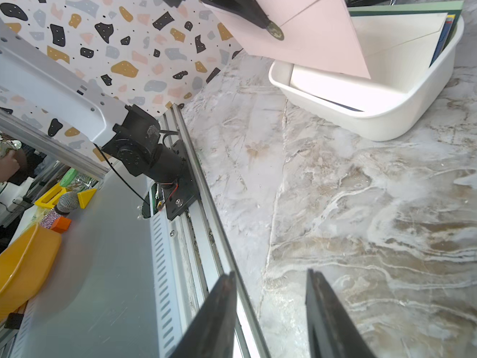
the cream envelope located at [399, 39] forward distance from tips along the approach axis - 9.5 in
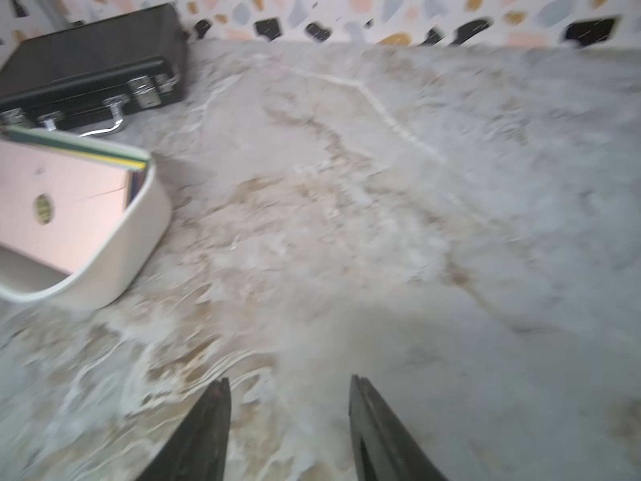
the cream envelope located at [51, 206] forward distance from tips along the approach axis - 8.2 in
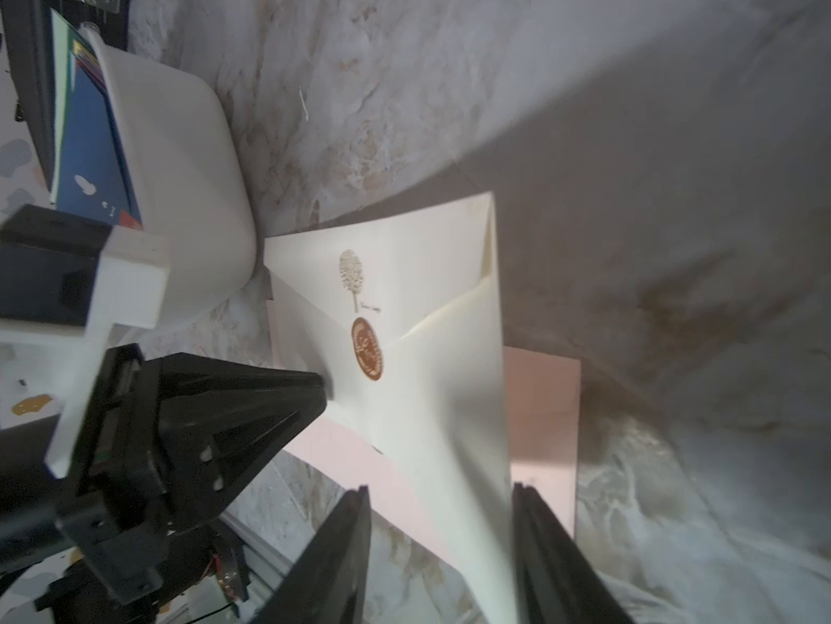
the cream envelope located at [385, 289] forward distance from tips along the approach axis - 3.5 in
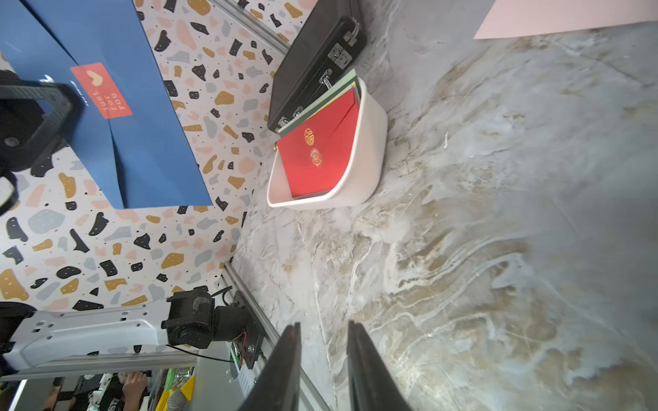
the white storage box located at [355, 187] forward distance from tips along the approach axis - 7.6 in
